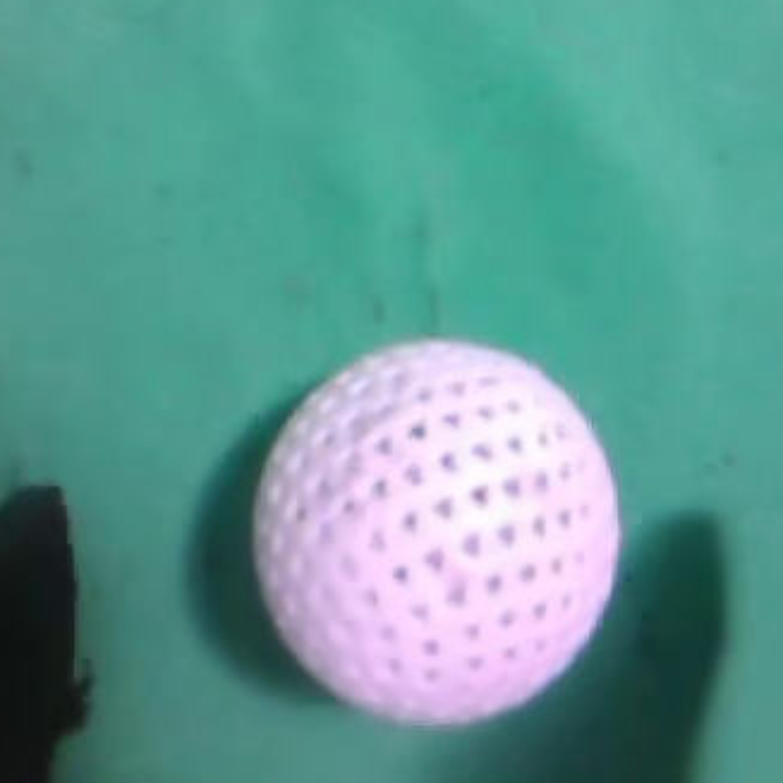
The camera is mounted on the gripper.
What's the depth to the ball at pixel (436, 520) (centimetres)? approximately 12.1 cm
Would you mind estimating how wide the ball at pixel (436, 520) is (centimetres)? approximately 4.1 cm
